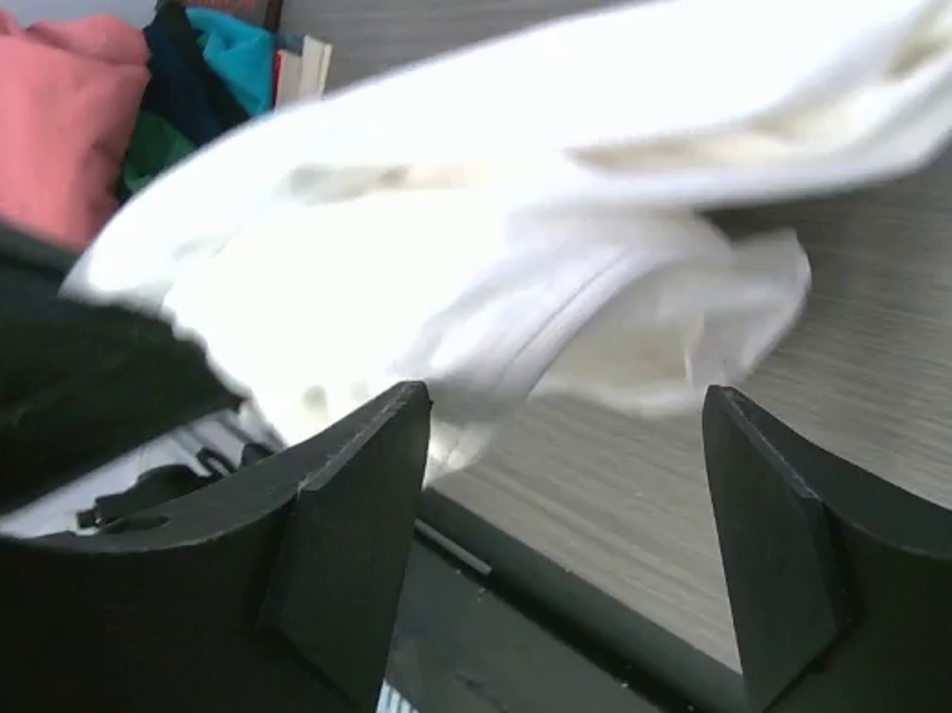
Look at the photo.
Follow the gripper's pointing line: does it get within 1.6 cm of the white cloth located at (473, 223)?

No.

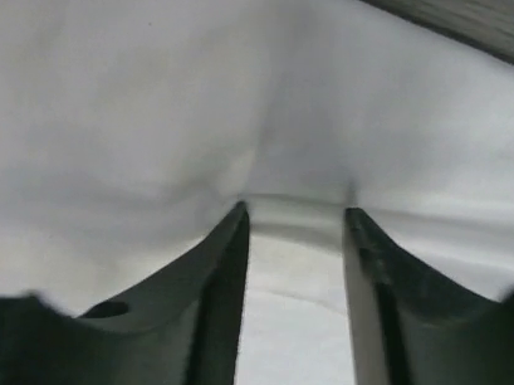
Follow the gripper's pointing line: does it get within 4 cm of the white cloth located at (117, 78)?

No.

